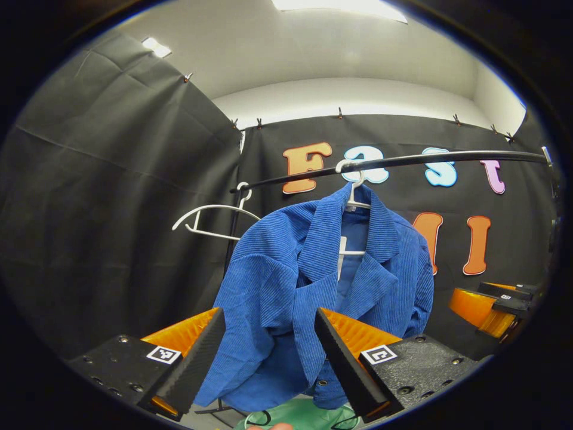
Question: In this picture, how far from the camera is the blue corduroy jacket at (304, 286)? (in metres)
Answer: 0.272 metres.

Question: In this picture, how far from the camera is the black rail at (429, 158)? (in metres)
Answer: 0.245 metres.

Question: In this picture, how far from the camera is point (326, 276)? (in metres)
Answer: 0.270 metres.

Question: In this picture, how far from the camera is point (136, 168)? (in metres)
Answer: 0.501 metres.

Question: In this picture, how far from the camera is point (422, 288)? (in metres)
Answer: 0.279 metres.

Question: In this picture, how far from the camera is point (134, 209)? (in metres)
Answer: 0.504 metres.

